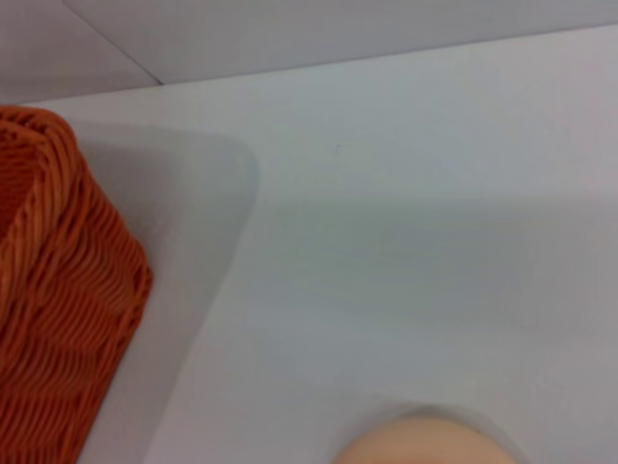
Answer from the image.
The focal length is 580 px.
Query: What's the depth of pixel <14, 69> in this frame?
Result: approximately 40.4cm
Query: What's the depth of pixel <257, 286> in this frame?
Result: approximately 32.0cm
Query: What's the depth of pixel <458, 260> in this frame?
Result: approximately 27.7cm
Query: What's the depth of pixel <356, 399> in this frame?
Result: approximately 27.1cm
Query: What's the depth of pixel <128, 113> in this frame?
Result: approximately 41.0cm
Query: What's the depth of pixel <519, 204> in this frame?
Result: approximately 27.4cm
